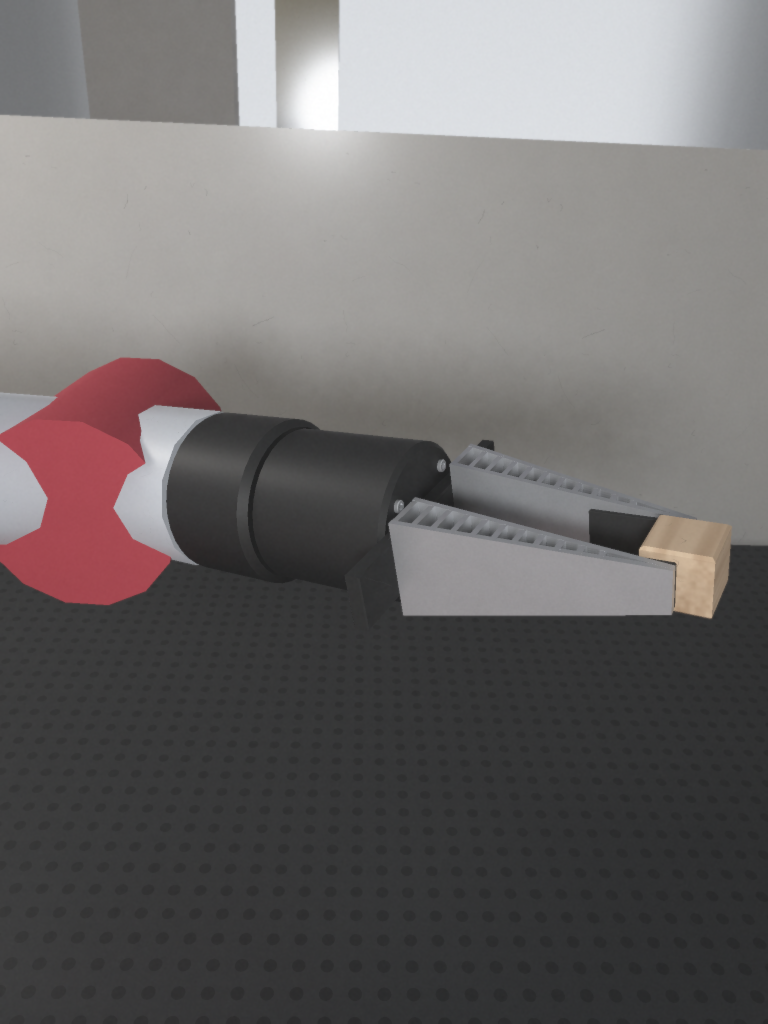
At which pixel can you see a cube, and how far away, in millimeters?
(692, 560), 241 millimeters

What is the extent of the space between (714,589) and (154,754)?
432mm

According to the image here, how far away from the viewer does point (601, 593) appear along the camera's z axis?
0.25m

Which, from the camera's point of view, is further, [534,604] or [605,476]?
[605,476]

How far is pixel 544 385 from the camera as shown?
81.1 centimetres

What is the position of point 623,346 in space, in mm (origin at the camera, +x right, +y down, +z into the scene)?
(241, -166, 795)

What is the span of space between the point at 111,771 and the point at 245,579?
26.2 cm

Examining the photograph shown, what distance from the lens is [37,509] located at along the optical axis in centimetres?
34.6

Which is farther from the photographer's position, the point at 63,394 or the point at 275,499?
the point at 63,394

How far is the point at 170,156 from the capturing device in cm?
71.0

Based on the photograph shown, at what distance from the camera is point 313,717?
59.5 cm

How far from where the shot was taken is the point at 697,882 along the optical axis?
477 mm

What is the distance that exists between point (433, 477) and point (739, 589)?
0.60 m

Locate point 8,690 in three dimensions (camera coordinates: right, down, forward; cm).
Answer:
(-28.9, 13.7, 60.8)

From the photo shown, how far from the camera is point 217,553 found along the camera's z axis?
0.32m

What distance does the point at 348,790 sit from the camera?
53.1cm

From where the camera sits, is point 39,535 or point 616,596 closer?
point 616,596

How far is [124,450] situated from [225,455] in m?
0.05
